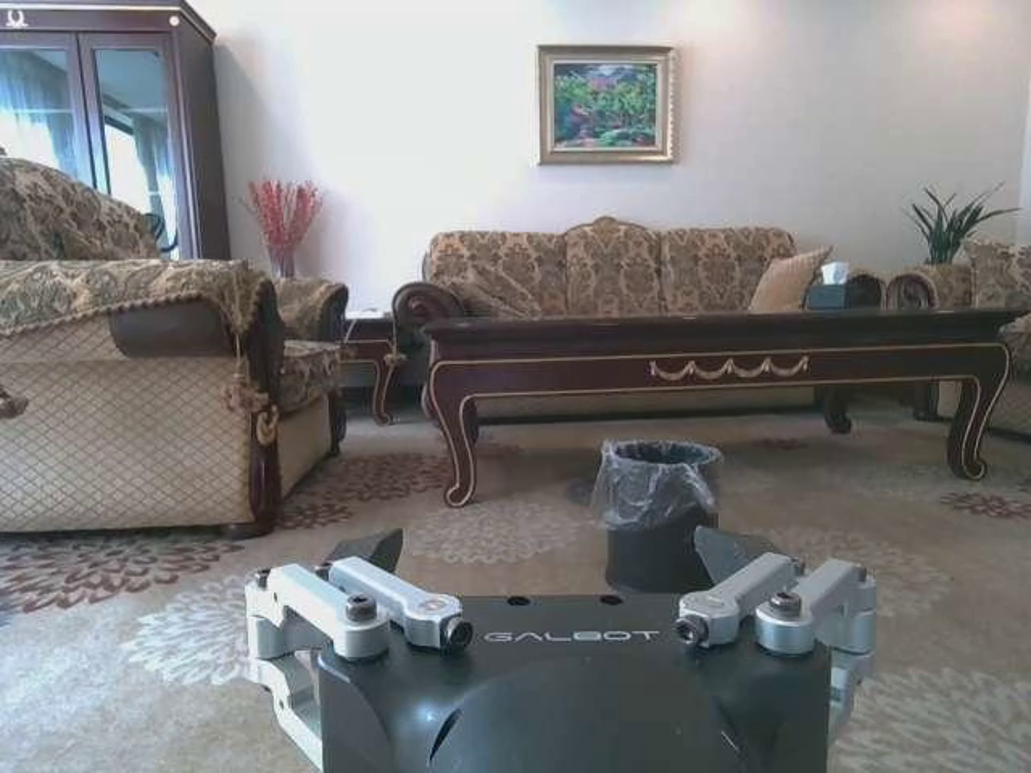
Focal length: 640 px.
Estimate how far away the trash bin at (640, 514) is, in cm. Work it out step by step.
Real size ≈ 23.2 cm
Edge pixels: (594, 511), (717, 520)
Size in pixels = √((717 - 594)² + (520 - 511)²) = 123 px
Depth = focal length · real size / size in pixels = 640 · 23.2 / 123 = 120.7 cm
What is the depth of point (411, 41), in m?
3.484
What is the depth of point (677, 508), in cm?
120.0
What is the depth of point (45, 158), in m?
3.069
